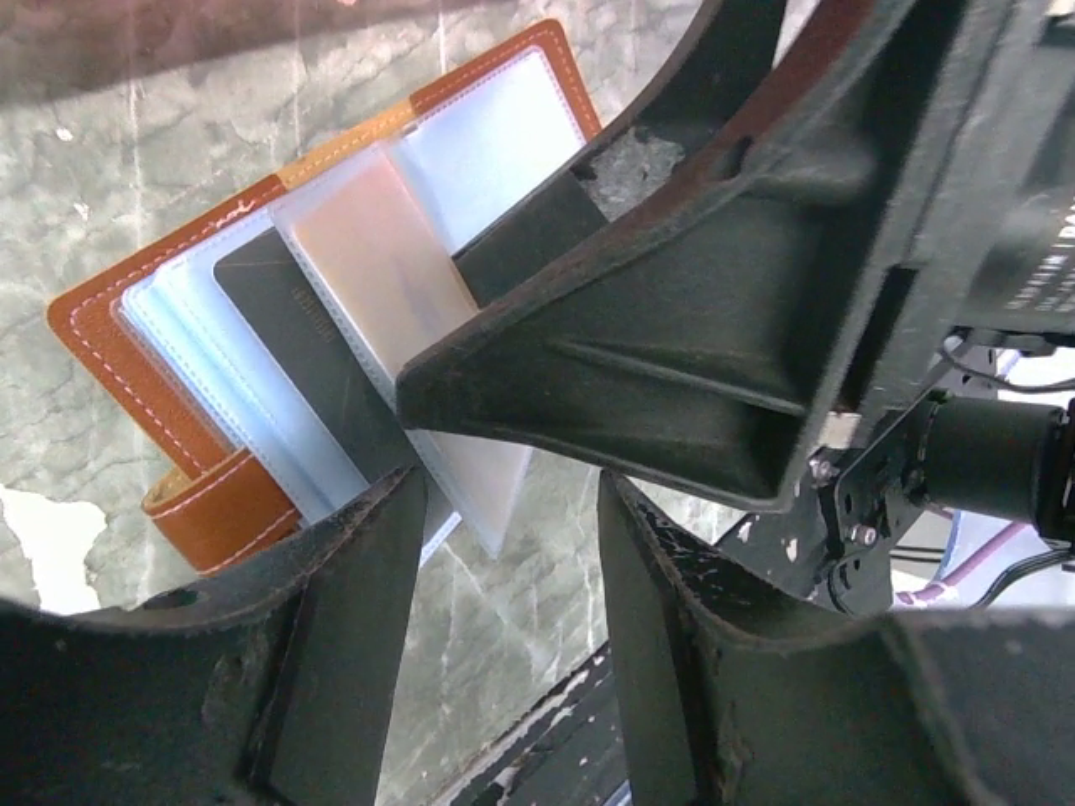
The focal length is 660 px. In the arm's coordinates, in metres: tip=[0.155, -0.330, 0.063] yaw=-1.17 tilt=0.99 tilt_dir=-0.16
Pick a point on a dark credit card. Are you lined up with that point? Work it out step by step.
Dark credit card: pixel (304, 338)
Where the gripper would land if it went straight down: (492, 477)
Gap right in the picture ≈ -0.044 m
Gap up in the picture ≈ 0.035 m
Picture right, in the arm's axes = (cos(yaw), sin(yaw)) = (cos(-1.17), sin(-1.17)) = (0.390, -0.921)
Picture up, in the arm's axes = (-sin(yaw), cos(yaw)) = (0.921, 0.390)
Move = gap right × picture right + gap up × picture up = -0.044 × (0.390, -0.921) + 0.035 × (0.921, 0.390) = (0.015, 0.054) m
Target = tip + move = (0.155, -0.330) + (0.015, 0.054) = (0.170, -0.276) m
Length of the move = √(0.015² + 0.054²) = 0.056 m
Lined up (within 0.02 m)? 0.056 ≥ 0.02, so no
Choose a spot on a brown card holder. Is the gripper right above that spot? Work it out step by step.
Brown card holder: pixel (101, 338)
Where the gripper would land if it went straight down: (492, 477)
Gap right in the picture ≈ -0.080 m
Gap up in the picture ≈ 0.035 m
Picture right, in the arm's axes = (cos(yaw), sin(yaw)) = (cos(-1.17), sin(-1.17)) = (0.390, -0.921)
Picture up, in the arm's axes = (-sin(yaw), cos(yaw)) = (0.921, 0.390)
Move = gap right × picture right + gap up × picture up = -0.080 × (0.390, -0.921) + 0.035 × (0.921, 0.390) = (0.001, 0.087) m
Target = tip + move = (0.155, -0.330) + (0.001, 0.087) = (0.156, -0.243) m
Length of the move = √(0.001² + 0.087²) = 0.087 m
Lined up (within 0.02 m)? 0.087 ≥ 0.02, so no
